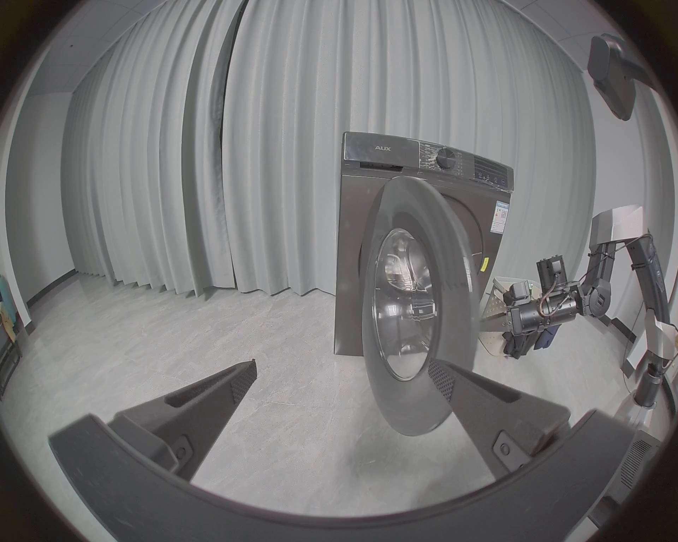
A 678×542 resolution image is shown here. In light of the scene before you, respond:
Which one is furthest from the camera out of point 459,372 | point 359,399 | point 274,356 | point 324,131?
point 324,131

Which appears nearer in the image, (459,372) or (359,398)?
(459,372)

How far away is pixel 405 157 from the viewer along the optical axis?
0.439 m

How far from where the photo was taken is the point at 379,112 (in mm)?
777

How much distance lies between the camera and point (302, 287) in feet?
3.906

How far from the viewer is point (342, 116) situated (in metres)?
0.791

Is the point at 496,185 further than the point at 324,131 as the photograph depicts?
No

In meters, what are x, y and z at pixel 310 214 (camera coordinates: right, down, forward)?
(-0.163, -0.336, 1.055)

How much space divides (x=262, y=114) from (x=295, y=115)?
18.8 centimetres

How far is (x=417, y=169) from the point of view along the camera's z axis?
0.449 metres

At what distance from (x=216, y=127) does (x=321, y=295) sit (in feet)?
4.104

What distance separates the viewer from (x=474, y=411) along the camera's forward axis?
0.177ft

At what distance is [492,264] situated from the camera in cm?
56.2

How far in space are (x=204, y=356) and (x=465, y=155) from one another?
1273 mm

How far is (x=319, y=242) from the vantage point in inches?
43.74

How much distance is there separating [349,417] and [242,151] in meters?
1.368

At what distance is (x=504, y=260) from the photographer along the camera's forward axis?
3.741 ft

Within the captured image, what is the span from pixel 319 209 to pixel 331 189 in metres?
0.141

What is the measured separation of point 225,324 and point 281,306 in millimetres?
347

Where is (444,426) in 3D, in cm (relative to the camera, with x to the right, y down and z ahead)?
(36.9, 54.4, 46.3)

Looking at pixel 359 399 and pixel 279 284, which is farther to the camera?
pixel 279 284

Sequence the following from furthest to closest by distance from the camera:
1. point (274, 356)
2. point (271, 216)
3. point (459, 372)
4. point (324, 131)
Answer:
point (271, 216) > point (324, 131) > point (274, 356) > point (459, 372)

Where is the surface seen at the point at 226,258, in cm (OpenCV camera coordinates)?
(-73.5, -8.1, 109.4)
